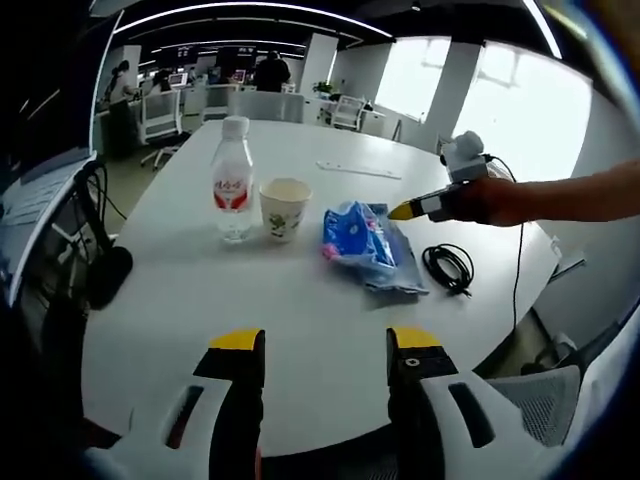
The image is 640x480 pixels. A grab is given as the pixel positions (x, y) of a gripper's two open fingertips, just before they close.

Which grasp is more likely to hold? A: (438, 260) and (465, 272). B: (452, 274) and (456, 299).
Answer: B

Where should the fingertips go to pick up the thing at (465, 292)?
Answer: [[452, 265], [478, 283]]

